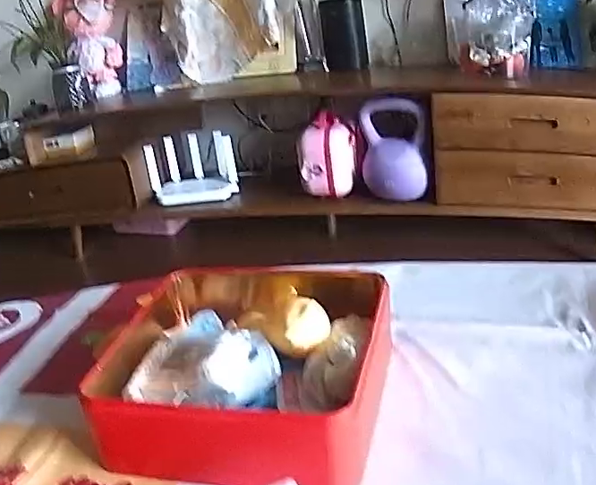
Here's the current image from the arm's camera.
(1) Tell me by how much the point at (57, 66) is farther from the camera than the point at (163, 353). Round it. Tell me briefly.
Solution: Depth difference is 1.4 metres.
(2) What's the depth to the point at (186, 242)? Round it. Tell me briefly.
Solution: It's about 2.0 metres away.
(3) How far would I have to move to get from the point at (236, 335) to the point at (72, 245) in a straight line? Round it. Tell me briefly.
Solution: Roughly 1.7 metres in a straight line.
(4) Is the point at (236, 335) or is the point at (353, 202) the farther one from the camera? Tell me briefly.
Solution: The point at (353, 202) is further away.
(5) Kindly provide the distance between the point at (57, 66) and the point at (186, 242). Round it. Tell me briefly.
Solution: Just about 0.7 metres.
